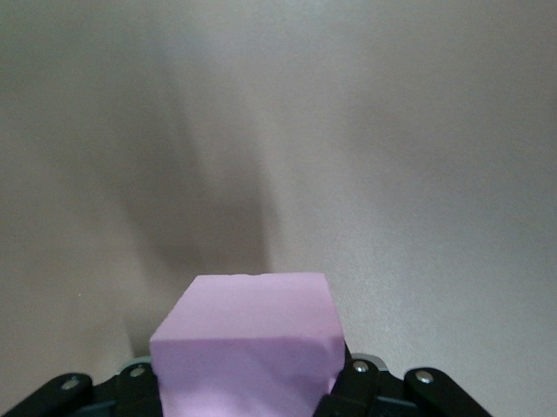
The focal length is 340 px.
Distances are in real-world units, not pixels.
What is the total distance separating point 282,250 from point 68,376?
14.7 cm

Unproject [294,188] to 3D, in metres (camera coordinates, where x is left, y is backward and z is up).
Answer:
(-0.009, -0.229, 0.014)

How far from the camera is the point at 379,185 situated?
0.757 feet

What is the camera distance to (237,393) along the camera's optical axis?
0.348 ft

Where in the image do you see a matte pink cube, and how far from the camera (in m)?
(248, 347), 0.103 m

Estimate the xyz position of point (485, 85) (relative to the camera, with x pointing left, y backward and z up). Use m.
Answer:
(-0.140, -0.228, 0.085)

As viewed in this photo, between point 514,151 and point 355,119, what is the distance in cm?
11.5

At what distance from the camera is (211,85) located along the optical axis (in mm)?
222

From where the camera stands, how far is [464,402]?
93 mm

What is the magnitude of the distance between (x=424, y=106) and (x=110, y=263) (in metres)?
0.240

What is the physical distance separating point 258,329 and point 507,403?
249 millimetres

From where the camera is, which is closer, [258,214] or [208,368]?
[208,368]

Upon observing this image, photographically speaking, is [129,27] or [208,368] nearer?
[208,368]

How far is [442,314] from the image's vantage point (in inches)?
9.47

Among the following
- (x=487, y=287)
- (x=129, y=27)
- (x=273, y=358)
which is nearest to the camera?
(x=273, y=358)

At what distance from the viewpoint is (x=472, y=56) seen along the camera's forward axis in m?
0.226

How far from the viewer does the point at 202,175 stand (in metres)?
0.227

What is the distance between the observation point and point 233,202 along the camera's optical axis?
229 mm
